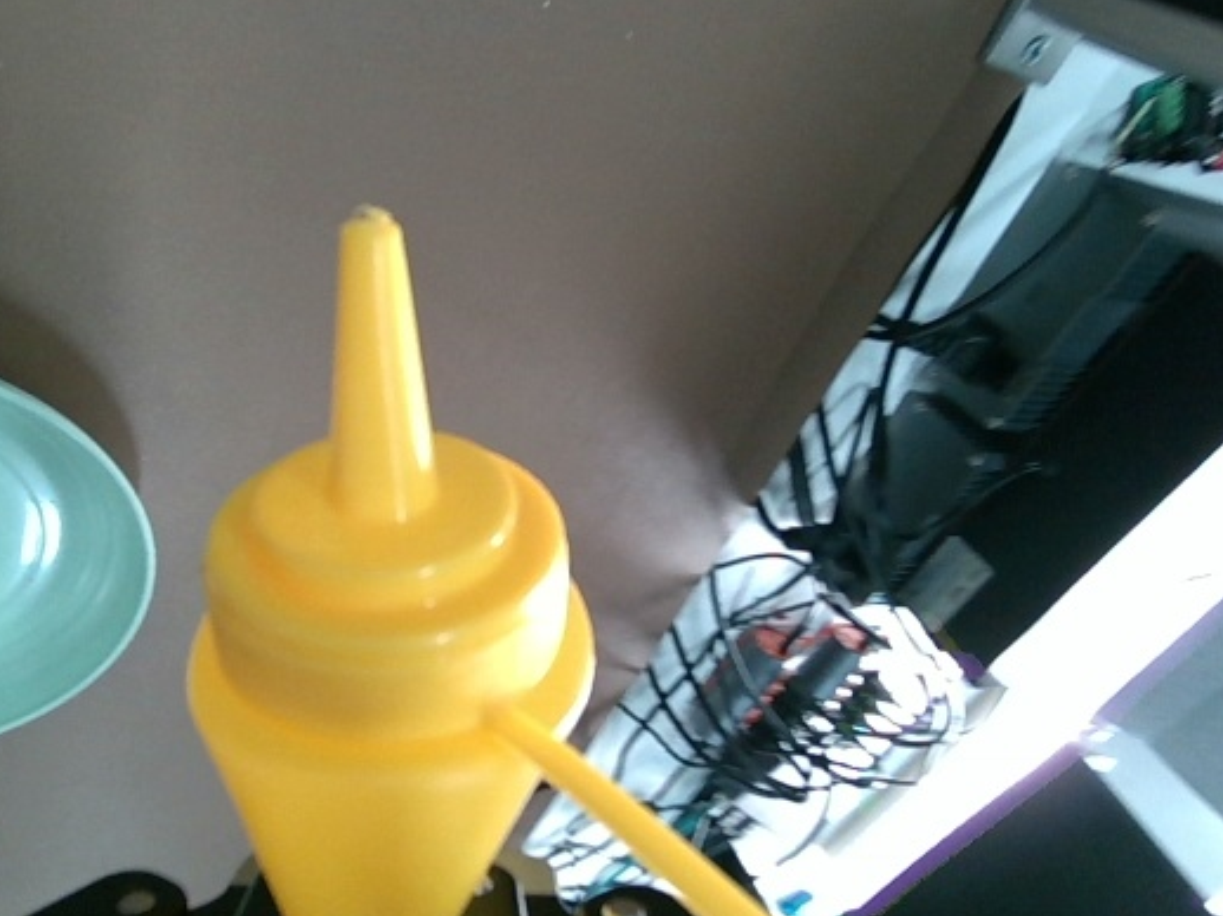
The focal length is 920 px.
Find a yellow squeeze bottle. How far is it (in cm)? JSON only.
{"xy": [393, 657], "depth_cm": 8.5}
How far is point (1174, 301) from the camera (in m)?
0.416
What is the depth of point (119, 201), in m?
0.285
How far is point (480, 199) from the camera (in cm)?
33.1
